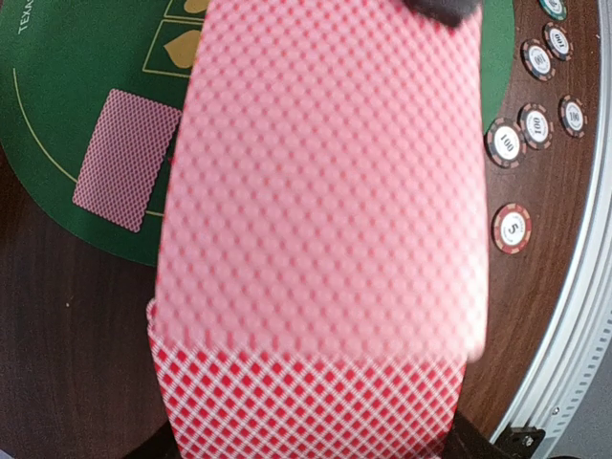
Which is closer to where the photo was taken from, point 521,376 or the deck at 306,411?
That's the deck at 306,411.

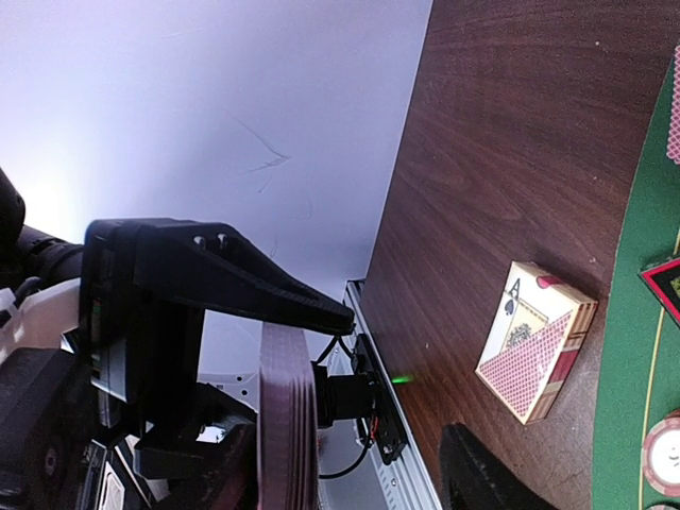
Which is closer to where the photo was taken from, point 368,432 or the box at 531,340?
That's the box at 531,340.

